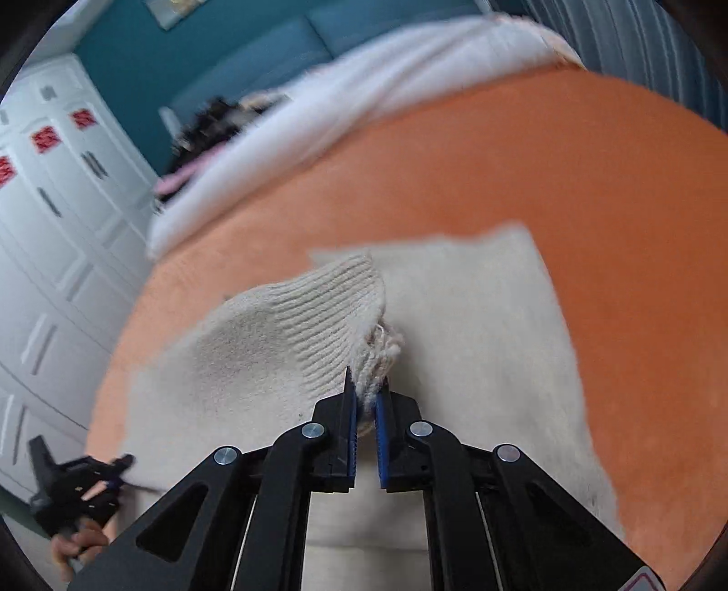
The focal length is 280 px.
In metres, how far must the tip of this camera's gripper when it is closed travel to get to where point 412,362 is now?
0.05

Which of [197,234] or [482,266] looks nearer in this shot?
[482,266]

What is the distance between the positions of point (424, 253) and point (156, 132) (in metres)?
1.96

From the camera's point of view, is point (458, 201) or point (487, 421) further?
point (458, 201)

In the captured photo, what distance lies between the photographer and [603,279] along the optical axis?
5.86 inches

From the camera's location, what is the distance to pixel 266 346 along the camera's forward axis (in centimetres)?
18.5

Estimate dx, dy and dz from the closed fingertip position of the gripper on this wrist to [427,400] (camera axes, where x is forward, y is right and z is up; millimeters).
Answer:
(26, 35, -18)

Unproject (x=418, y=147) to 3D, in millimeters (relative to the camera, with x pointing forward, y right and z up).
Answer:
(403, 87, 260)

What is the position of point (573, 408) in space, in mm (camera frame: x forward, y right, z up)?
(111, 110, -54)

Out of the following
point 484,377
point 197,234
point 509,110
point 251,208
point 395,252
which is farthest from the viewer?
point 197,234

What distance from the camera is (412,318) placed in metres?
0.20

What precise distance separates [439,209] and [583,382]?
0.708ft

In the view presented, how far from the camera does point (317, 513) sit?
13.9 centimetres

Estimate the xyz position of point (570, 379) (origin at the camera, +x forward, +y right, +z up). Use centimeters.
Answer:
(12.4, 11.5, -4.1)

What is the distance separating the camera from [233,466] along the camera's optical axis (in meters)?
0.06

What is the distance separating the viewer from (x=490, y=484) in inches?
2.45

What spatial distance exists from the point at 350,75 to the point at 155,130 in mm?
1505

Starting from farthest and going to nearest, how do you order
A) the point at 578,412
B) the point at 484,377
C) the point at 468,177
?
the point at 468,177 > the point at 484,377 > the point at 578,412

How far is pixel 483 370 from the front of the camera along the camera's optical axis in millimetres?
154

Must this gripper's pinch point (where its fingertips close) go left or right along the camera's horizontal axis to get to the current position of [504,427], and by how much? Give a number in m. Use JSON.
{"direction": "right", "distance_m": 0.071}

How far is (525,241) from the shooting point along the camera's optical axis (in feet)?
0.65

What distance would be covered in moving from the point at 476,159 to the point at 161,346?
55.1 centimetres

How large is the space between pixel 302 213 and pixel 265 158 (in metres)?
0.30

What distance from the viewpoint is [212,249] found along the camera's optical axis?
52.3cm

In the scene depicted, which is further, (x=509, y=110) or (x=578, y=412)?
(x=509, y=110)

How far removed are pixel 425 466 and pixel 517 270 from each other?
17.2 cm

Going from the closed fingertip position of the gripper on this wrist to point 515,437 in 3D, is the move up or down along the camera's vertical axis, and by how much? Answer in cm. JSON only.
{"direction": "down", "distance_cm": 3.0}
